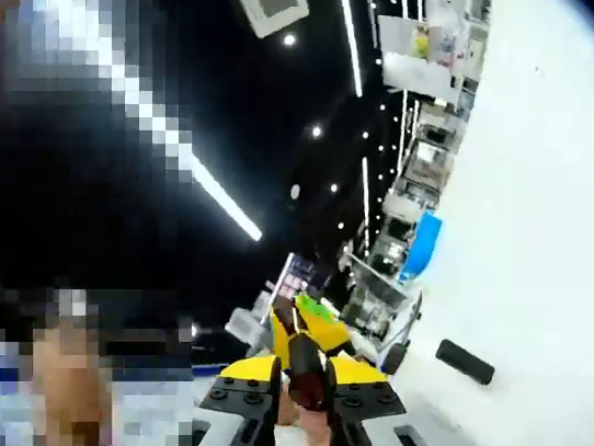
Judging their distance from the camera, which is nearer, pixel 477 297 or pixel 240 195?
pixel 477 297

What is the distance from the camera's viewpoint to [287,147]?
338.5 centimetres

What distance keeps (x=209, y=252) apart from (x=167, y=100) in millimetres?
1990

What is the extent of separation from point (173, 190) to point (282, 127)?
1744 millimetres

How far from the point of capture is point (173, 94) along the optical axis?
1792mm

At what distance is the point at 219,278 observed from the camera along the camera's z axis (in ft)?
10.59

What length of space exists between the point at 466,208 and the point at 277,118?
9.809 feet

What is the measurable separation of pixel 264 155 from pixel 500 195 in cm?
310.1

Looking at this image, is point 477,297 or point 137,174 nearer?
point 477,297

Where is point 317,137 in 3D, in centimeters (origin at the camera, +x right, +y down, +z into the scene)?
(33.3, -148.0, 378.8)

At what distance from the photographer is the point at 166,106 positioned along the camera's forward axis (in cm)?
179.5

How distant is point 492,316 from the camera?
0.14 meters

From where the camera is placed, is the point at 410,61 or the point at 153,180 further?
the point at 410,61

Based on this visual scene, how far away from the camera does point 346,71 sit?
11.807 feet

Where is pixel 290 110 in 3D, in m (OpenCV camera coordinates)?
(-0.103, -1.661, 3.106)

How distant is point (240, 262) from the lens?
3458 millimetres

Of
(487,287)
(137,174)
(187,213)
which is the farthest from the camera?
(187,213)

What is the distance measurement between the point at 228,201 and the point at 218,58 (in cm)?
165.1

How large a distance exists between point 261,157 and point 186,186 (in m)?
1.14

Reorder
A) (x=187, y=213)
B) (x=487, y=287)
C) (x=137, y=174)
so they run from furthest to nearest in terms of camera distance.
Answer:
(x=187, y=213) > (x=137, y=174) > (x=487, y=287)

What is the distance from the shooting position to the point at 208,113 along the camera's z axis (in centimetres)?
220.8

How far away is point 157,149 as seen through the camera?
6.280 ft

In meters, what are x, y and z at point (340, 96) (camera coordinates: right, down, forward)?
(0.759, -2.350, 3.770)
